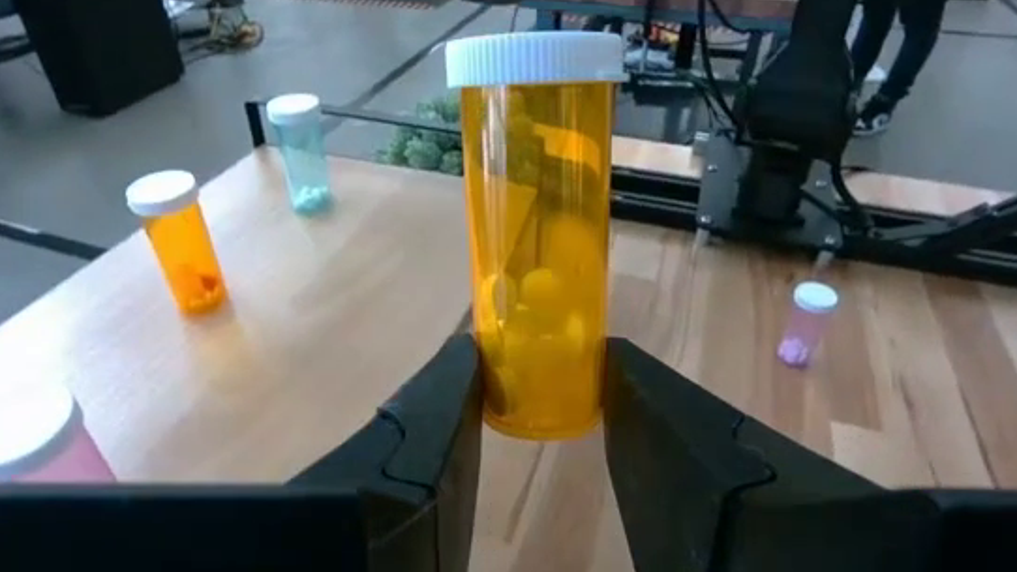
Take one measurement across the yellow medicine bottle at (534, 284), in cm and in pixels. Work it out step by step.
Physical size ~ 6.1 cm
Edges: (534, 32), (534, 437)
Apparent size = 437 - 32 = 405 px
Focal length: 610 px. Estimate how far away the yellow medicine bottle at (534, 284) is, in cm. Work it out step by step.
Distance = focal length * physical size / apparent size = 610 * 6.1 / 405 = 9.2 cm
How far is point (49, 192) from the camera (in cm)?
234.5
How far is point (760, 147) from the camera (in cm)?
53.0
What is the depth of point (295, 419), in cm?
22.7
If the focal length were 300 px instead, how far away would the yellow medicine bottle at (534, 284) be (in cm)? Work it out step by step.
Distance = focal length * physical size / apparent size = 300 * 6.1 / 405 = 4.5 cm
